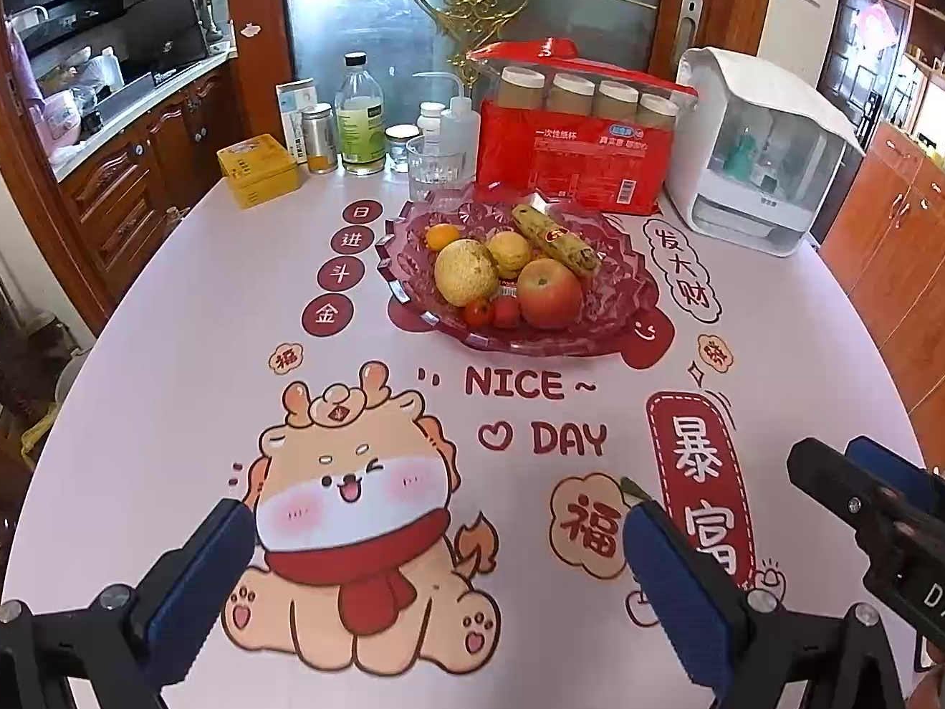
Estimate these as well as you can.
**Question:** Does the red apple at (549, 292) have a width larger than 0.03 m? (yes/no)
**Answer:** Yes

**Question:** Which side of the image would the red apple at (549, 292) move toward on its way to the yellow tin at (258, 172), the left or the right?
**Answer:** Left

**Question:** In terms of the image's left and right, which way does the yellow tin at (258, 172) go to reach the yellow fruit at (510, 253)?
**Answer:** Right

